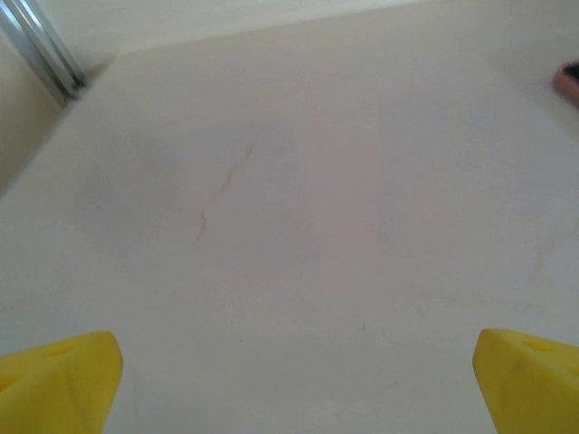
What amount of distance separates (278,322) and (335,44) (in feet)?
0.966

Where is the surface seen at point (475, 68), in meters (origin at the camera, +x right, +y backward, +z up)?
(0.150, -0.285, 0.120)

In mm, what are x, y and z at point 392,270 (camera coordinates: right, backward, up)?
(52, -180, -27)

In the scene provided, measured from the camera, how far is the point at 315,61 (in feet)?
1.115

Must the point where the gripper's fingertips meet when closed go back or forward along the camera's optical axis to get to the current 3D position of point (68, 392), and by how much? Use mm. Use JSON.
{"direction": "back", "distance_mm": 19}

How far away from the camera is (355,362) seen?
0.154 meters

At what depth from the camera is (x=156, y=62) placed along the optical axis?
407 millimetres

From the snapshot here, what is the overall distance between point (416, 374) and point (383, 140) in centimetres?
15.6

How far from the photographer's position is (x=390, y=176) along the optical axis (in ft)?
0.733

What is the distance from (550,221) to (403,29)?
0.255 m

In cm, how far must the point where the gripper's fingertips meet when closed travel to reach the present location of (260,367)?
7.6

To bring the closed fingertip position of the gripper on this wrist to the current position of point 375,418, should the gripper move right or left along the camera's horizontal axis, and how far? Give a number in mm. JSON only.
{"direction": "right", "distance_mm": 32}

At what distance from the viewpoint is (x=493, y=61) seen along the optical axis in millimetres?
287

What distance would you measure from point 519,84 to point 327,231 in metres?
0.191

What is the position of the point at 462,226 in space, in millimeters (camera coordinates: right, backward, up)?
(92, -189, -5)

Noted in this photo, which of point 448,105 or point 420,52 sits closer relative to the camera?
point 448,105

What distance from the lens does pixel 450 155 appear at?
0.226 metres

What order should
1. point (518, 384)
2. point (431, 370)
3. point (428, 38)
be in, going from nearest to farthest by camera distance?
1. point (518, 384)
2. point (431, 370)
3. point (428, 38)

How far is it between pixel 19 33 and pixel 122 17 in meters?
0.113

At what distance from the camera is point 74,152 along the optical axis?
1.023ft

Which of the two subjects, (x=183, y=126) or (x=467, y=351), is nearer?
(x=467, y=351)

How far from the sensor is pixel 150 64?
406mm

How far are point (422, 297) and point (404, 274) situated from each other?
0.015 metres

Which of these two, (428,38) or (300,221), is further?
(428,38)

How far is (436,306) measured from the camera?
16.3 centimetres

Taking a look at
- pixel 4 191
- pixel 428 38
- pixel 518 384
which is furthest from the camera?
pixel 428 38

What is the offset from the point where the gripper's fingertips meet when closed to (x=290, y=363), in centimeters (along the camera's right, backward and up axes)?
(-0.1, -6.5, -3.1)
